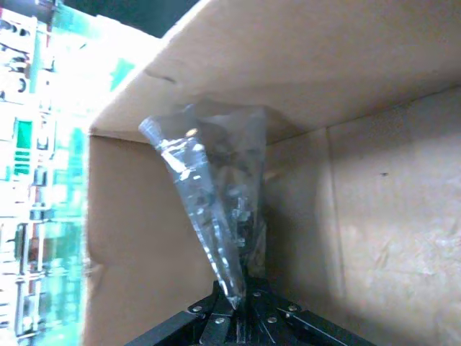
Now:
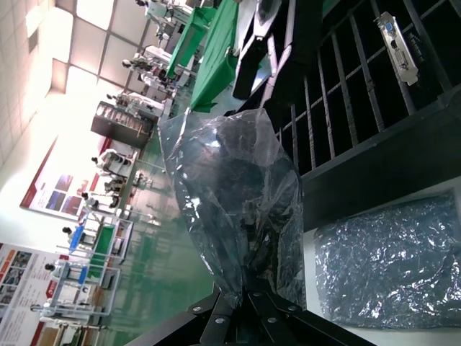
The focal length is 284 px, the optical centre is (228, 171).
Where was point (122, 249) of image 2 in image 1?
[48, 143]
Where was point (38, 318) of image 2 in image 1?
out of view
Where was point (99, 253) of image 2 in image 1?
[21, 148]
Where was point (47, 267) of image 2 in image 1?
out of view
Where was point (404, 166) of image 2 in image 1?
out of view
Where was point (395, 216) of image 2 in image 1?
out of view
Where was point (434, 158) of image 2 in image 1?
out of view
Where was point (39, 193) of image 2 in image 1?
out of view
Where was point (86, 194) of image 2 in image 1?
out of view
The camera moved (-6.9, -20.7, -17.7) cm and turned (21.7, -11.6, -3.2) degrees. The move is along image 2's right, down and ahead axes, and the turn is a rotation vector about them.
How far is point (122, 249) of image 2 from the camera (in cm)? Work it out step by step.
Same point in image 1: (48, 143)
Lens distortion: small
Without the rotation = (48, 143) rotated by (-21.7, 11.6, 3.2) degrees = (116, 242)
Parallax in y = 242 - 249 = -7 px, too small to triangulate
Estimated depth ≈ 599.5 cm
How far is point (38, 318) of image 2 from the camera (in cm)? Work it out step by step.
Same point in image 1: out of view, so can't triangulate
Estimated depth ≈ 562.6 cm
